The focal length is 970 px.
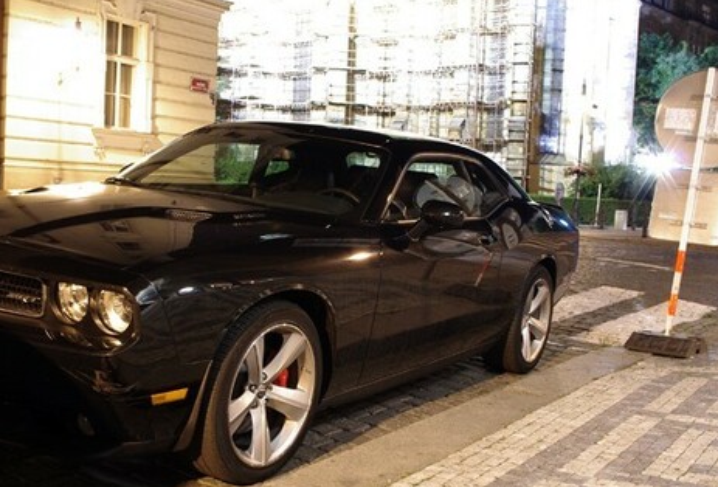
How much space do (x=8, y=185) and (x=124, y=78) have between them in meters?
4.08

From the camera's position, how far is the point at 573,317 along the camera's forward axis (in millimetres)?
10048

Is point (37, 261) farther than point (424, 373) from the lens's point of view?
No

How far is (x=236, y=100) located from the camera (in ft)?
195

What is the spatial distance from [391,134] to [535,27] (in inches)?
1880

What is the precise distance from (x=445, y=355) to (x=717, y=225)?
12.6ft

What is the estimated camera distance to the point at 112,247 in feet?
12.1

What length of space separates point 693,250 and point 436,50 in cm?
3222

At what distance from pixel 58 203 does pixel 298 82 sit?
5471 cm

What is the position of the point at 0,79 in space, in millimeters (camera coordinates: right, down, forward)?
(-6661, -3044, 17602)

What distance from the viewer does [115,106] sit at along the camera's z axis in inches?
799

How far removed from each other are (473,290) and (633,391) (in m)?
1.58

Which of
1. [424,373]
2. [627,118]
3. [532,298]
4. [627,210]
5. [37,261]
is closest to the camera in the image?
[37,261]

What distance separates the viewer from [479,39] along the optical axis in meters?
52.8

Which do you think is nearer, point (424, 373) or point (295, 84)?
point (424, 373)

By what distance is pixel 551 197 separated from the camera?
46381 millimetres

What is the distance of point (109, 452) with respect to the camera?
11.3ft

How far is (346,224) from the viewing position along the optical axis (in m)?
4.73

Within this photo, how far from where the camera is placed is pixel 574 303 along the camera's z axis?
1116 cm

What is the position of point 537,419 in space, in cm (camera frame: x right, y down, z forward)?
(102, 101, 563)

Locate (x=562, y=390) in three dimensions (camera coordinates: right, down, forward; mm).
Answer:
(1349, 975, 6519)

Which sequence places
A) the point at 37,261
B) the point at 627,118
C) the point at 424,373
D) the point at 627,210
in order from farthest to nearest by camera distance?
the point at 627,118
the point at 627,210
the point at 424,373
the point at 37,261
